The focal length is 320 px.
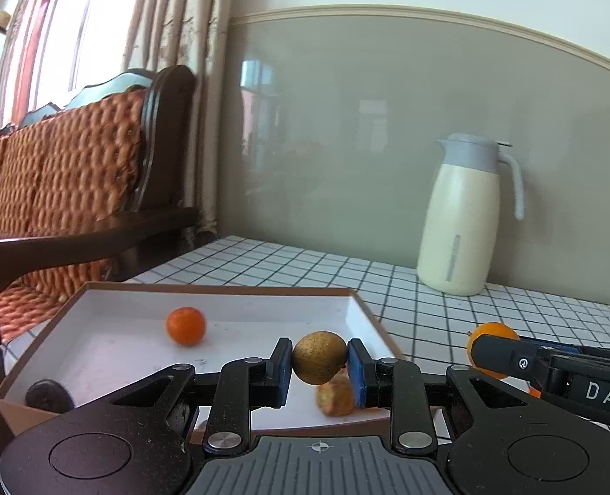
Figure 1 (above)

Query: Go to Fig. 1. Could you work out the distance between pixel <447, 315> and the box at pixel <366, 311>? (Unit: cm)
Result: Approximately 17.0 centimetres
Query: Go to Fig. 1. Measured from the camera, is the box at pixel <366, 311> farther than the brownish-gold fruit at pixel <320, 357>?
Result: Yes
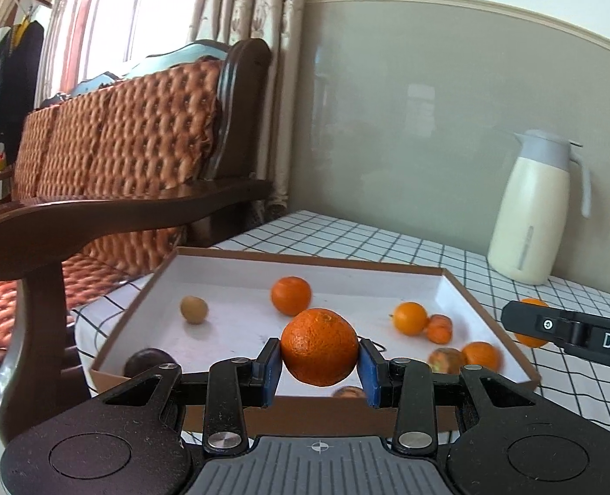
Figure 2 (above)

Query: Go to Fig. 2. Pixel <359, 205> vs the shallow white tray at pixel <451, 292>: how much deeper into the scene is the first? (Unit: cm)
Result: Approximately 38.0 centimetres
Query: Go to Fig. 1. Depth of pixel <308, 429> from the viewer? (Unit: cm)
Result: Approximately 17.4 centimetres
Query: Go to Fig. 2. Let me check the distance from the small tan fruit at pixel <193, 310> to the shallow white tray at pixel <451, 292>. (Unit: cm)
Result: Approximately 28.7 centimetres
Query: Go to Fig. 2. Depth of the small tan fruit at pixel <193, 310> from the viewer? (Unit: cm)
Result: Approximately 29.4 centimetres
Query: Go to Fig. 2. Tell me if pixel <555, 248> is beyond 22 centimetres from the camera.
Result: Yes
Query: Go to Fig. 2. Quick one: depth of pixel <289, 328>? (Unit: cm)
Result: Approximately 14.2 centimetres
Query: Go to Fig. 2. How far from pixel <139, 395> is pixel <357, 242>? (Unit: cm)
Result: Approximately 53.7 centimetres
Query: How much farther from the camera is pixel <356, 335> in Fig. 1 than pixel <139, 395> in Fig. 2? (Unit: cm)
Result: 27.8 centimetres
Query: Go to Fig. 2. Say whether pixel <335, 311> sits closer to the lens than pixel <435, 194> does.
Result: Yes
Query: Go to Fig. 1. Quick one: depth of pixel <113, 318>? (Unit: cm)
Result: Approximately 33.7 centimetres
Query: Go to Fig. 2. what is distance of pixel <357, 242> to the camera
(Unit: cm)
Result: Approximately 59.2 centimetres
